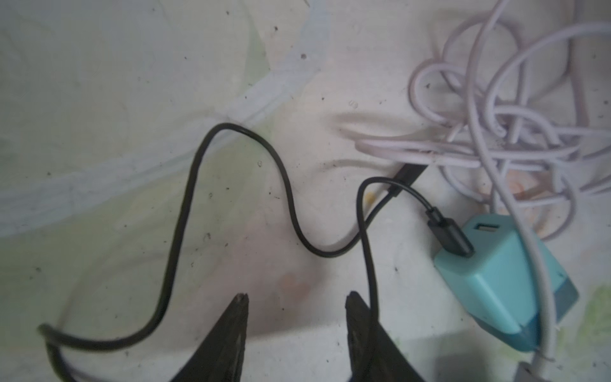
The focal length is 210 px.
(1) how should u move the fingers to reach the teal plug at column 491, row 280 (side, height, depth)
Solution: The move is 88 millimeters right, 7 millimeters up and 7 millimeters forward.
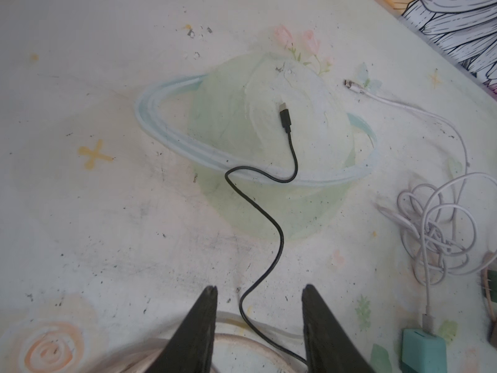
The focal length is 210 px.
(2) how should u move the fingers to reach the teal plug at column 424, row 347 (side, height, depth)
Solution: The move is 178 millimeters right, 167 millimeters down and 64 millimeters forward.
